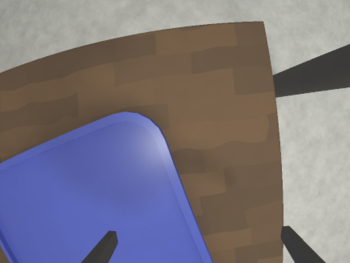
Find the distance between the surface at <236, 220> and the tray at <95, 199>.
=> 13.4 cm
What distance separates the surface at <47, 196> from the camera?
=> 21.1 cm
What distance is the surface at <155, 59> from the camera at?
=> 19.6 cm
